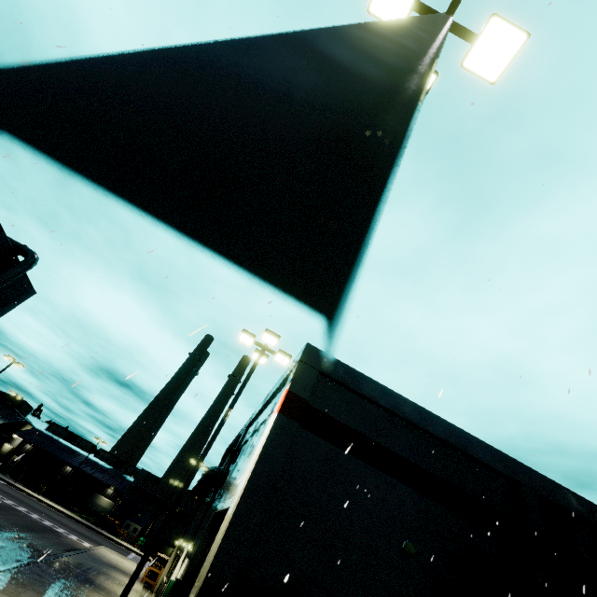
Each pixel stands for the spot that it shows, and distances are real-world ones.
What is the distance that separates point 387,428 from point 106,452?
76.8 m

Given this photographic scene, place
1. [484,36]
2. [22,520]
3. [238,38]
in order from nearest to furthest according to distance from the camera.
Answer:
[238,38] → [484,36] → [22,520]

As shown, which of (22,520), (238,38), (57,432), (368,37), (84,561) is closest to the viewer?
(238,38)

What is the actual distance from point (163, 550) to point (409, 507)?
54770 mm

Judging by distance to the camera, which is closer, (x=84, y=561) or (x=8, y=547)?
(x=8, y=547)

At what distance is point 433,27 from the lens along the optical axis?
4.26 ft

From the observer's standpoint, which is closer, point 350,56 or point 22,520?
point 350,56

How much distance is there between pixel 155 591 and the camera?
2247 centimetres

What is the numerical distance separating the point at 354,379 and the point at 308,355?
2.30m

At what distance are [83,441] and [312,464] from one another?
78.1 m

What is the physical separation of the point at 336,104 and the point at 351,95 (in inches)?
1.6

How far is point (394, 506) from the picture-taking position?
10.9m

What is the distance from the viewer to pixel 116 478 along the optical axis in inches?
2366

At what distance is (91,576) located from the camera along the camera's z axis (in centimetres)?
1675

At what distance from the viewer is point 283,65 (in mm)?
250

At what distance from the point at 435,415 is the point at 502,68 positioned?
1296cm

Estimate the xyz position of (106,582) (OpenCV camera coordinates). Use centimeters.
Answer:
(-1099, 1628, 1711)

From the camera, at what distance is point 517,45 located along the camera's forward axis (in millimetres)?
4578

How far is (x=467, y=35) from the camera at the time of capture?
15.5ft

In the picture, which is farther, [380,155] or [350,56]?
[350,56]

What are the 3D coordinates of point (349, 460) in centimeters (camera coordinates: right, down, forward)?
(193, 615, 1135)

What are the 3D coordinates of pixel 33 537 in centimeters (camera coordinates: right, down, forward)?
(-1759, 1586, 1978)

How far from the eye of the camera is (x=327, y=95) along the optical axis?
24 centimetres
